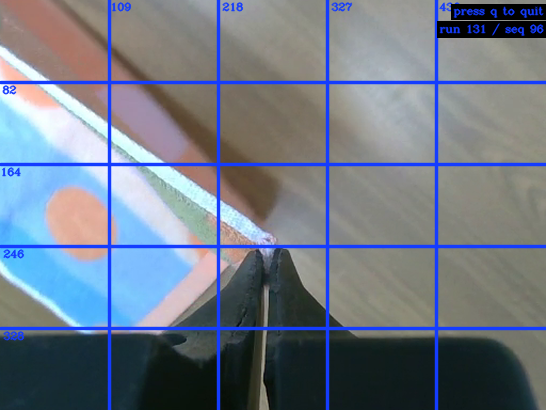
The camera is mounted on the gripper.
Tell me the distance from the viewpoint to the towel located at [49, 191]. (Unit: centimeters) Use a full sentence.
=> The estimated depth of the towel located at [49, 191] from the camera is 24.9 centimetres.
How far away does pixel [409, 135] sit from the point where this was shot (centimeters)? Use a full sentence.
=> The camera is separated from pixel [409, 135] by 22.0 centimetres.
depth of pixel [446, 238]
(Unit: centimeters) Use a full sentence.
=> The distance between the lens and pixel [446, 238] is 23.8 centimetres.
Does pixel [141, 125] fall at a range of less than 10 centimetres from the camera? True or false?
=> false
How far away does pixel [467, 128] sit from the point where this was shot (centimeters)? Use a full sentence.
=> From the viewpoint of this photo, pixel [467, 128] is 21.7 centimetres away.
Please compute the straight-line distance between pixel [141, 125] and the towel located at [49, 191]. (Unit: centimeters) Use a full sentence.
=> The Euclidean distance from pixel [141, 125] to the towel located at [49, 191] measures 7.2 centimetres.
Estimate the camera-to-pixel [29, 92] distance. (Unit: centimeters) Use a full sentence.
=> Pixel [29, 92] has a depth from the camera of 22.9 centimetres.
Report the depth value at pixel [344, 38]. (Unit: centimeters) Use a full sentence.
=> The distance between the lens and pixel [344, 38] is 20.7 centimetres.
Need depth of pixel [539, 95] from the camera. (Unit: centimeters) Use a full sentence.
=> Measured from the camera, pixel [539, 95] is 20.8 centimetres away.
